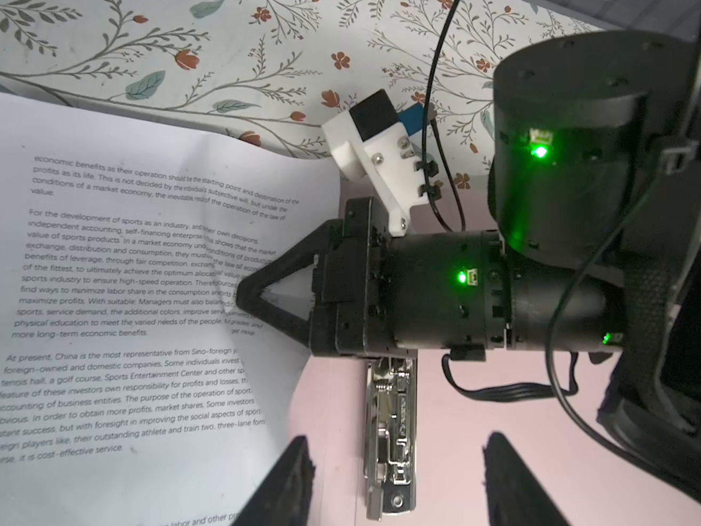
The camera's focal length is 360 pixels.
hey which is further back, pixel (x=171, y=181) or pixel (x=96, y=521)
Use a full sentence.
Answer: Depth comparison of pixel (x=171, y=181) and pixel (x=96, y=521): the farther is pixel (x=171, y=181).
Which is closer to the camera if you compare pixel (x=51, y=157) and pixel (x=604, y=68)? Use a full sentence.
Answer: Of pixel (x=51, y=157) and pixel (x=604, y=68), the shallower in depth is pixel (x=604, y=68).
Find the distance between pixel (x=520, y=446) and the camera. (Unit: inches) Use a full sentence.
Answer: In camera coordinates, pixel (x=520, y=446) has a depth of 9.5 in.
